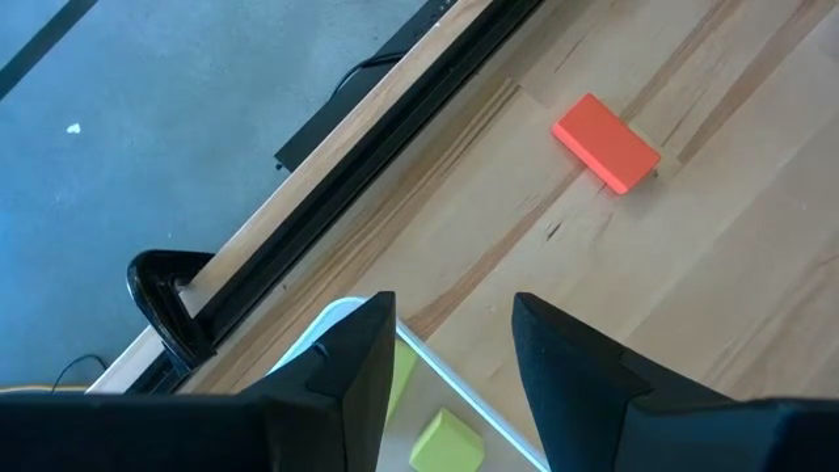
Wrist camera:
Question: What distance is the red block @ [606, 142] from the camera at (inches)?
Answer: About 10.2 inches from the camera.

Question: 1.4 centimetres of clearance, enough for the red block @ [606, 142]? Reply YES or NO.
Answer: NO

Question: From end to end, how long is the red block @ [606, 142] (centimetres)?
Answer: Roughly 6.1 centimetres.

